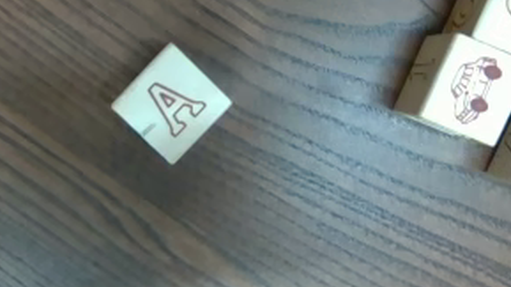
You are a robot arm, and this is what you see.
How wide must the gripper open to fit around the cube in cm? Just the number.
3.0
How far away does the cube sit from the point where this was shot in cm? Just the number.
19.3
